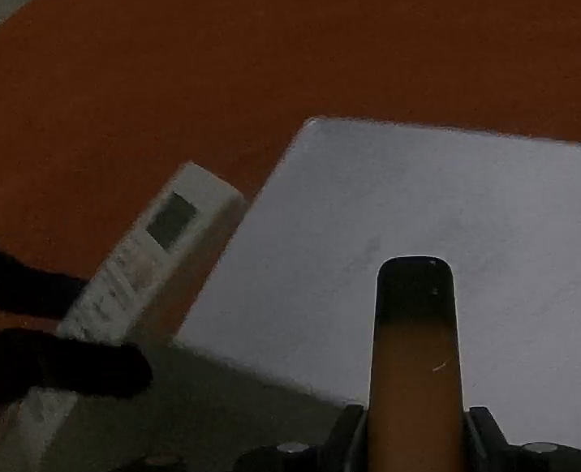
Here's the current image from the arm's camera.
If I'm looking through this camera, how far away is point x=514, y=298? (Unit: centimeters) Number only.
34.2
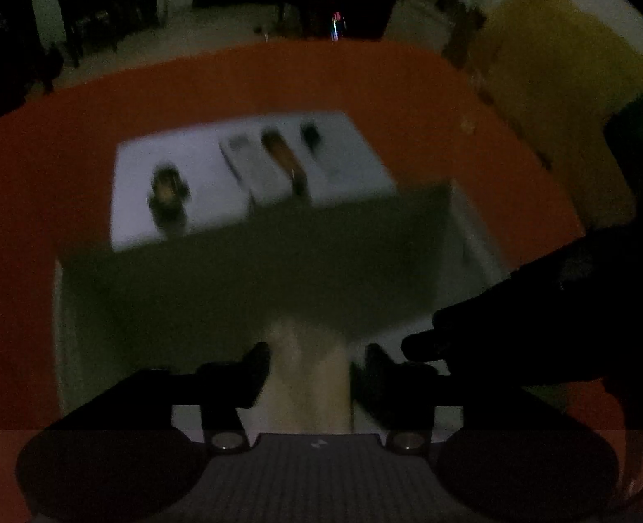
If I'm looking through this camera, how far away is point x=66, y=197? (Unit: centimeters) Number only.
32.5
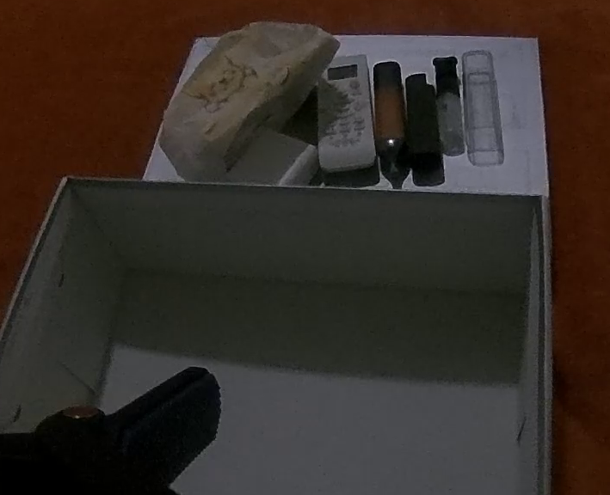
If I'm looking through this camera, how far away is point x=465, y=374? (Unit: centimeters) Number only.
46.8
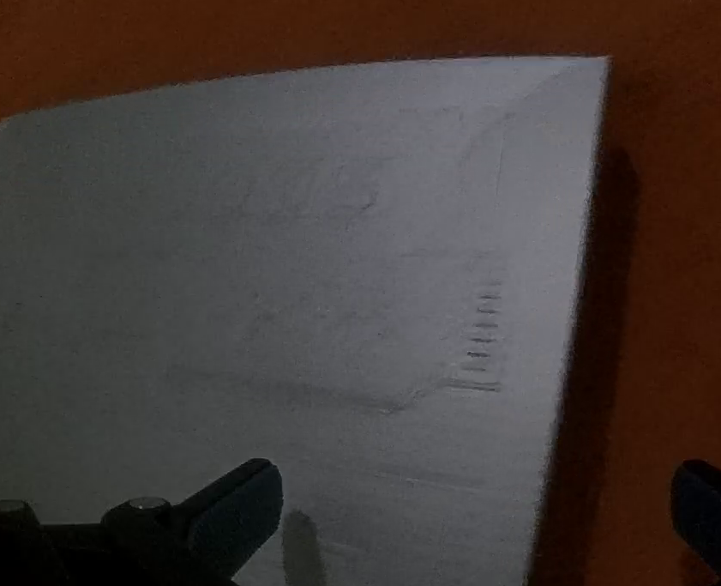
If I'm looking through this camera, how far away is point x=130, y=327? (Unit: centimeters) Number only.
19.6
